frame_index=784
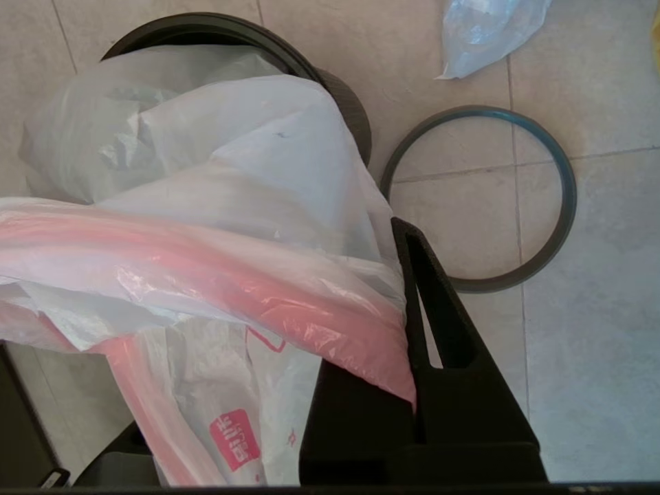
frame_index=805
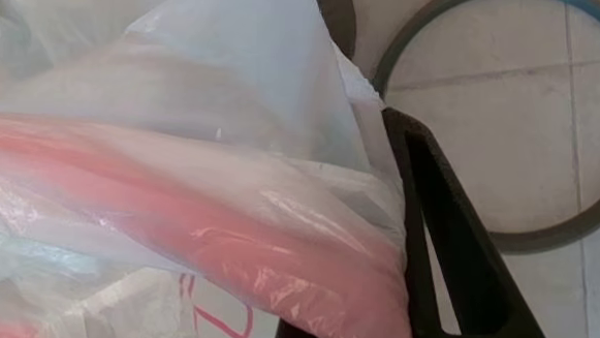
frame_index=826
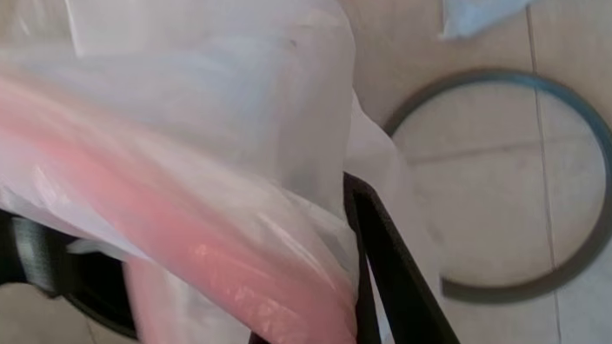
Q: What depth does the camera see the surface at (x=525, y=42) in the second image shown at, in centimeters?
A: ~57.7cm.
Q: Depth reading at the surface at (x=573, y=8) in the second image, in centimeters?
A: ~55.8cm.
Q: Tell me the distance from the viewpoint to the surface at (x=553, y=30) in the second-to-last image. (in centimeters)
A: ~56.8cm.
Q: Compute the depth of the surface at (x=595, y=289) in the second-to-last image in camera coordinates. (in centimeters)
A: ~63.5cm.
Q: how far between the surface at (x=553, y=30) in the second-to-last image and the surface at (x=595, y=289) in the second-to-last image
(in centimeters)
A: ~25.7cm.
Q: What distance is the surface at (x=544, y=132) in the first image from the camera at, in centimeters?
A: ~53.8cm.
